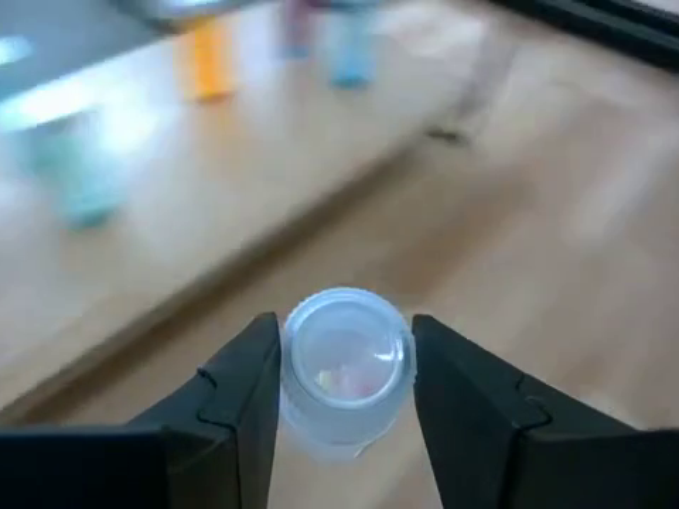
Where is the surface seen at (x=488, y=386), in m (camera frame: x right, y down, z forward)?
(0.023, 0.021, 0.073)

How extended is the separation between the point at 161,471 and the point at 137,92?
300mm

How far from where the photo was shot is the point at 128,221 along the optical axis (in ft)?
0.704

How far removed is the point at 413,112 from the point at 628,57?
29.9 centimetres

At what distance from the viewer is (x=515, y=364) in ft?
0.784

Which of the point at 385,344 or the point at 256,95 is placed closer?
the point at 385,344

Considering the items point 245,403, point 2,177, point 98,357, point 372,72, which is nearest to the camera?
point 245,403

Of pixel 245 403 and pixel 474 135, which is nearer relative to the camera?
pixel 245 403

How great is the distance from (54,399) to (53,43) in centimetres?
195.2

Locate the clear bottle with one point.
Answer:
(345, 371)

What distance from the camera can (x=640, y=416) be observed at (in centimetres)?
22.7

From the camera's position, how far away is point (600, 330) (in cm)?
25.6

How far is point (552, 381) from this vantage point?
23.5cm

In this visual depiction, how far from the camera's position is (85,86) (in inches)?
11.16

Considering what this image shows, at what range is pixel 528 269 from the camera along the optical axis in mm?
280

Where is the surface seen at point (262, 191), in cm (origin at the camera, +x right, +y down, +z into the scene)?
(-4.0, -3.3, 23.6)

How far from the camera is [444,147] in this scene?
349 millimetres

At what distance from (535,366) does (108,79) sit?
1.016 feet
